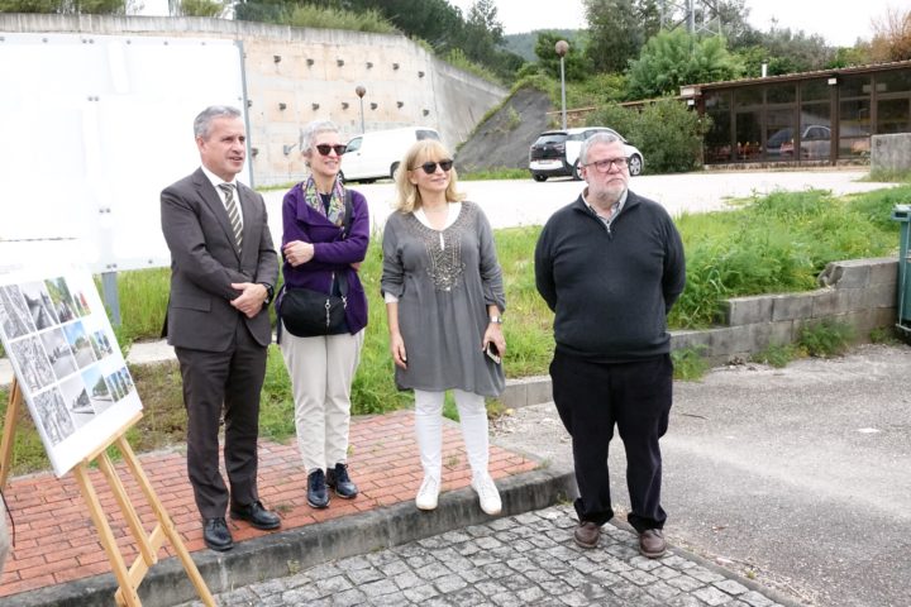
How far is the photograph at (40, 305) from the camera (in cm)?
245.0
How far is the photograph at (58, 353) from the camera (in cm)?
246.5
